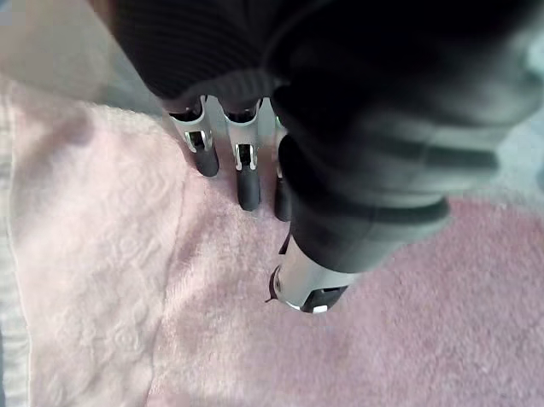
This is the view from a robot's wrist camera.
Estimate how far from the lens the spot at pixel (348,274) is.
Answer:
7 cm
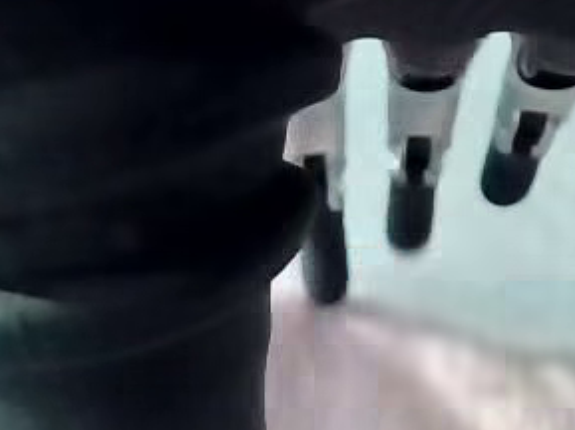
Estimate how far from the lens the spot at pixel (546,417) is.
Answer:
19 cm
